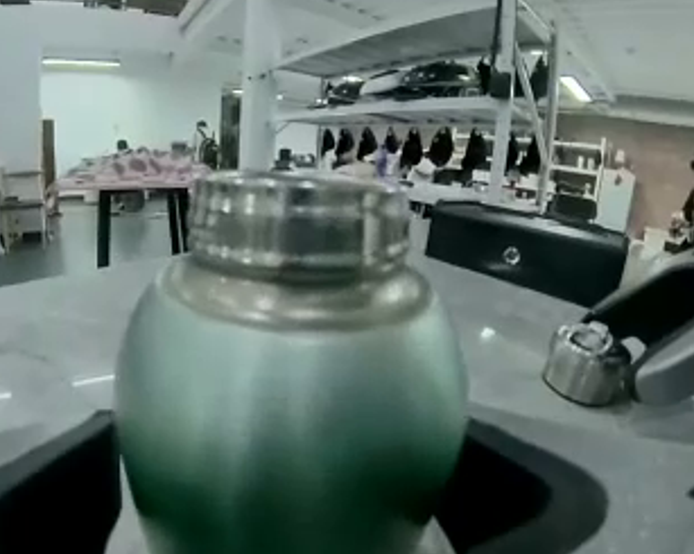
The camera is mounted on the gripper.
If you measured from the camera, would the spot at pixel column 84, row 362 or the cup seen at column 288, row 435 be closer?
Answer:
cup seen at column 288, row 435
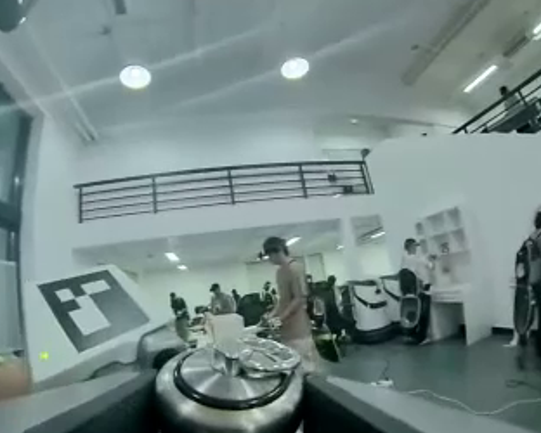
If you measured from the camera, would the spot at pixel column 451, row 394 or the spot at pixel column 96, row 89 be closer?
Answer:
spot at pixel column 451, row 394
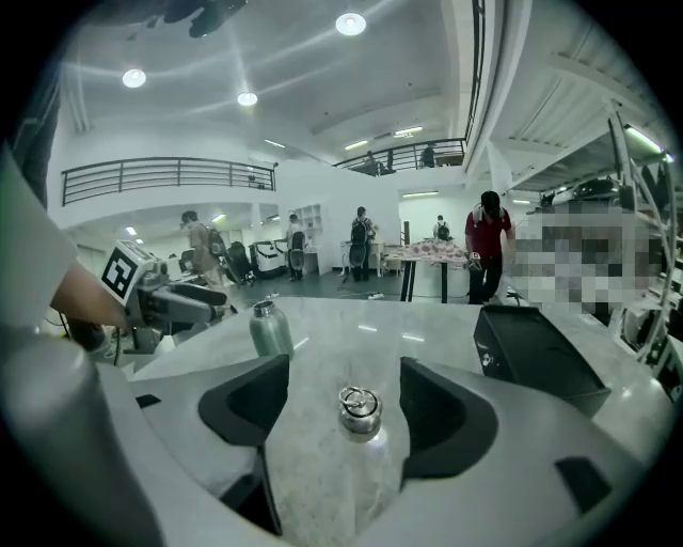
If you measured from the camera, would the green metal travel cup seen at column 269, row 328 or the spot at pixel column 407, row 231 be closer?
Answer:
green metal travel cup seen at column 269, row 328
